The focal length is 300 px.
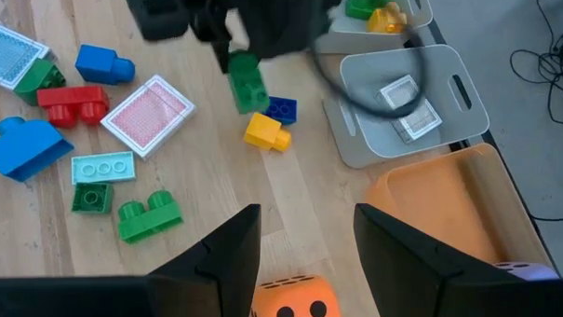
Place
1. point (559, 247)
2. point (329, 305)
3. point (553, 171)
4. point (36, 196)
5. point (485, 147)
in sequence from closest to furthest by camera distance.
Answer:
1. point (329, 305)
2. point (36, 196)
3. point (485, 147)
4. point (559, 247)
5. point (553, 171)

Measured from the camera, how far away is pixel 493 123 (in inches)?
66.19

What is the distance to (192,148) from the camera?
1.243 feet

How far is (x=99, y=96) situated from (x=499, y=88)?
210.2 cm

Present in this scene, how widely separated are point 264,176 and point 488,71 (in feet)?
6.442

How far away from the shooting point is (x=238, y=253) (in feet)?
0.232

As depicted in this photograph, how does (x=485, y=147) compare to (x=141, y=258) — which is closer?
(x=141, y=258)

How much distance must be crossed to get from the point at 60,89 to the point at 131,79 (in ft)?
0.254

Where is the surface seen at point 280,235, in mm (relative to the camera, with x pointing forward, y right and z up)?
(373, -1, -96)

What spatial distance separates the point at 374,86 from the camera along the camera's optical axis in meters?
0.471

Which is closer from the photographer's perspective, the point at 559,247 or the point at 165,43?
the point at 165,43

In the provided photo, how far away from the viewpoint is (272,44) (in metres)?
0.212

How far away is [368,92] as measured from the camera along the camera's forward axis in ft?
1.528

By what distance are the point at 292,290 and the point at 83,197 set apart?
24.1 centimetres

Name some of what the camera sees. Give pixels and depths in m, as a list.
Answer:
- rounded orange die (292, 307): 0.275 m
- yellow block (265, 133): 0.376 m

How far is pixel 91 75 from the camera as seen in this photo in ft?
1.174

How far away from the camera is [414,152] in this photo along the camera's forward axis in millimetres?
400

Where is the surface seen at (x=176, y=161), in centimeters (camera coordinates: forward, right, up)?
(37.0, -13.0, -0.4)
